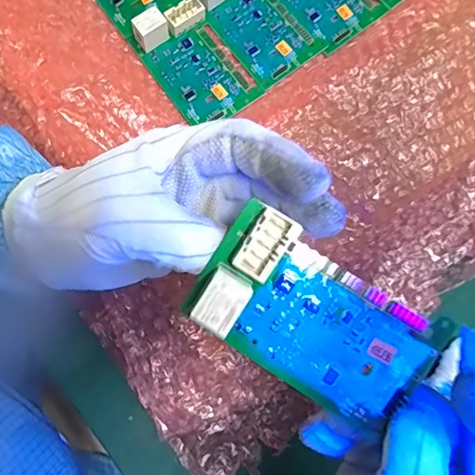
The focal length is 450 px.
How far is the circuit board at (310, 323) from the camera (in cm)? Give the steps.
Edges: (218, 245), (418, 382)
Real size ≈ 9.9 cm
Size in the image = √((418 − 218)² + (382 − 245)²) = 242 px
Distance = focal length × real size ÷ size in the image = 450 × 9.9 ÷ 242 = 18.4 cm
